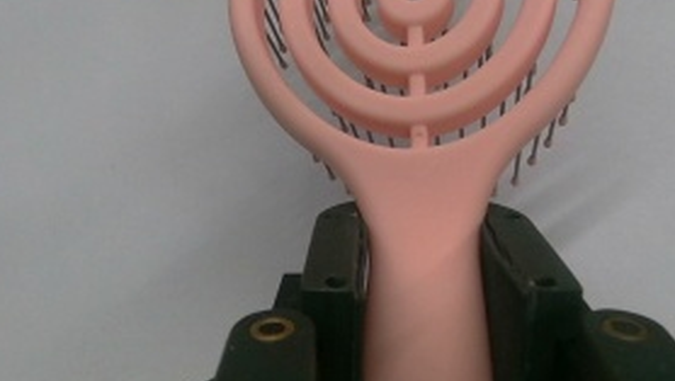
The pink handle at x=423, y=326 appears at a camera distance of 0.084m.
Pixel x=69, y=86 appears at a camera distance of 0.188m.
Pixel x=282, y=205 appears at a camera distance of 0.158m.
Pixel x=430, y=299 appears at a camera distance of 0.085m.
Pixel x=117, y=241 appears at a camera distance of 0.159m.
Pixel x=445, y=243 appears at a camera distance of 0.088m.
